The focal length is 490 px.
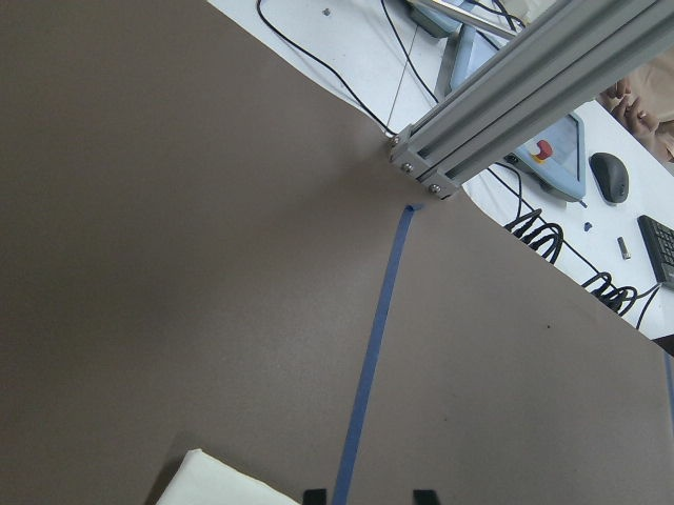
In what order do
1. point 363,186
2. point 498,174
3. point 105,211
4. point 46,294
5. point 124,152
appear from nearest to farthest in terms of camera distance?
point 46,294 < point 105,211 < point 124,152 < point 363,186 < point 498,174

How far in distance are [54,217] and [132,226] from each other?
0.04 metres

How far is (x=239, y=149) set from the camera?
1.127 feet

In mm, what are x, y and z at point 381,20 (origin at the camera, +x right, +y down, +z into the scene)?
(65, -347, 722)

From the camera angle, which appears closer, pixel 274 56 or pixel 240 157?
pixel 240 157

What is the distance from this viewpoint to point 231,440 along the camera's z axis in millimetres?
263

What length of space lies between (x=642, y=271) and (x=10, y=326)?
0.97 metres

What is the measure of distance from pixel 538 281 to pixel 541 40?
0.827 ft

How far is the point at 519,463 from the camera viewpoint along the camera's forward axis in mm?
379

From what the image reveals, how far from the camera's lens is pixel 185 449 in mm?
249

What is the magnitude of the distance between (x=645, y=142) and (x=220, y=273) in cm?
137.3

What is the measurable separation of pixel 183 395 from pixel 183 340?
29 mm

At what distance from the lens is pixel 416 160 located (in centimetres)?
41.4

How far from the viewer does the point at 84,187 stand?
272 mm

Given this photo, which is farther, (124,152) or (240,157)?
(240,157)

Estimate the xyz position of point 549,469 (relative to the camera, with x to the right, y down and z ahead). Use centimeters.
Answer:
(17.1, 17.3, 39.5)

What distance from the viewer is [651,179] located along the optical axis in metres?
1.11

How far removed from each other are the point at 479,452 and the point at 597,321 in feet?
0.83

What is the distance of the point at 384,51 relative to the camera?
69.7 centimetres

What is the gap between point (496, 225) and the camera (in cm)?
48.7

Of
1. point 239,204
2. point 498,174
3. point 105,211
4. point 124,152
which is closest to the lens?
point 105,211

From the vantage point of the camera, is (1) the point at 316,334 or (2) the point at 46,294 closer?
(2) the point at 46,294

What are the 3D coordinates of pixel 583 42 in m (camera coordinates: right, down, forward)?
(0.154, -0.134, 0.306)
